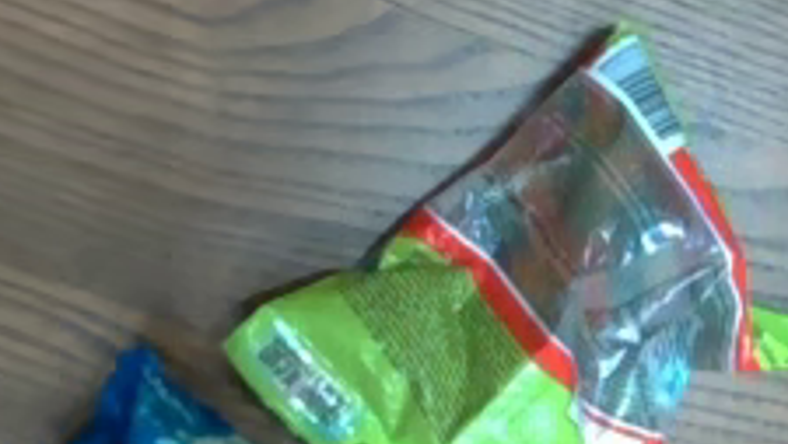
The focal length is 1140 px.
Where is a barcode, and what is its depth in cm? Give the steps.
Position in the image: (625, 64)
Endpoints: (610, 48), (682, 129)
Size in pixels = √((682 − 610)² + (129 − 48)²) = 108 px
True size ≈ 3.4 cm
Distance = focal length × true size / size in pixels = 1140 × 3.4 / 108 = 35.9 cm
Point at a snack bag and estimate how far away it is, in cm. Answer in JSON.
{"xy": [478, 368], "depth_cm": 34.5}
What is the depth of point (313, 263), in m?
0.378
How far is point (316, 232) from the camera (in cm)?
37.8
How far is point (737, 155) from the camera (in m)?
0.386
